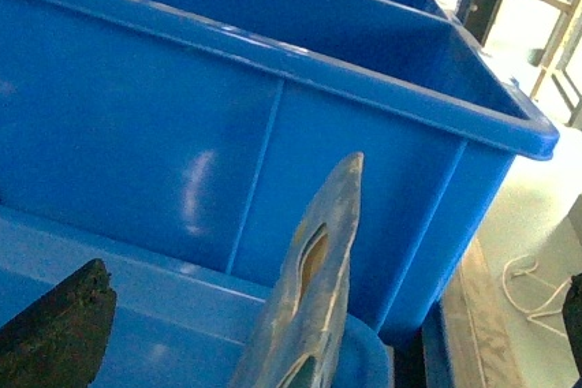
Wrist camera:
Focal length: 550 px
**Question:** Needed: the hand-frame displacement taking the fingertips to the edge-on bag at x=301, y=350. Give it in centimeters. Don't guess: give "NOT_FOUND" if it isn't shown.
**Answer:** left 0.7 cm / down 3.5 cm / forward 1.3 cm

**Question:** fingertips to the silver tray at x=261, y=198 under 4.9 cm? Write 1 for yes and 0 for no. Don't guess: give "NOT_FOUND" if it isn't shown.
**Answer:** NOT_FOUND

